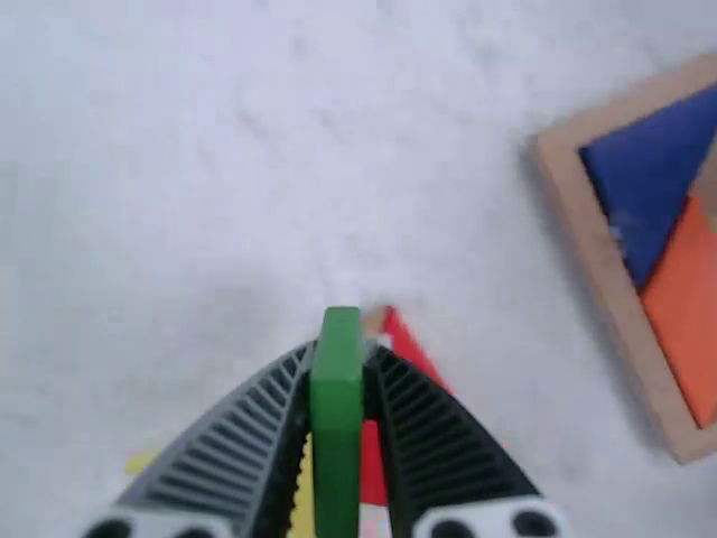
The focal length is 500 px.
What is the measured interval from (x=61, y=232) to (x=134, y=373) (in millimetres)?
55

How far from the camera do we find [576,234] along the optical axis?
0.159m

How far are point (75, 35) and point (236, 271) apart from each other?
93 millimetres

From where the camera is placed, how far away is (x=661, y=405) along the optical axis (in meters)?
0.168

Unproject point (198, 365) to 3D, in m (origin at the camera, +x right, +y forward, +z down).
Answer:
(-0.057, 0.180, 0.034)

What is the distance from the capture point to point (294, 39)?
16.2 centimetres

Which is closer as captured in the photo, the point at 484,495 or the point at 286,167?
the point at 484,495

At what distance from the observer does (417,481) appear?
85 mm

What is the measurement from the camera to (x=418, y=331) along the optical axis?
17.3cm

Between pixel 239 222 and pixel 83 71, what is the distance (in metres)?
0.071

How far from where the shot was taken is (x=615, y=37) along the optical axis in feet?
0.511

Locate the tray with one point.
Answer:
(605, 291)

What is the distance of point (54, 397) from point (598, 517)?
199mm

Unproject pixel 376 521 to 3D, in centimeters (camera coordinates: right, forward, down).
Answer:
(0.7, 18.4, 9.1)

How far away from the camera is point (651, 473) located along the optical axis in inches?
6.83

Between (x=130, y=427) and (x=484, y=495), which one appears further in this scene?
(x=130, y=427)

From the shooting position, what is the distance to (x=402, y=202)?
16.7 cm

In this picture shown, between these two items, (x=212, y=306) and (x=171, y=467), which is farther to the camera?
(x=212, y=306)
